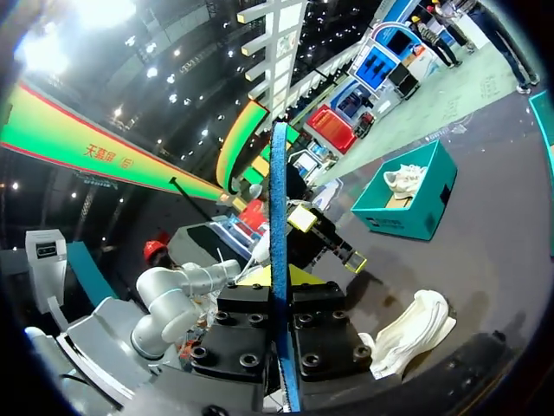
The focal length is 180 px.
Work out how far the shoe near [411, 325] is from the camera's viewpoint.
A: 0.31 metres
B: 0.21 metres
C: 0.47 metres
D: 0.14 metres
B
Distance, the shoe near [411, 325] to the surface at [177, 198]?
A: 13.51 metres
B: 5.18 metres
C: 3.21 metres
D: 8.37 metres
D
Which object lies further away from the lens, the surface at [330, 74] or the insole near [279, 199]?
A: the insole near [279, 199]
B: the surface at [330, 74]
B
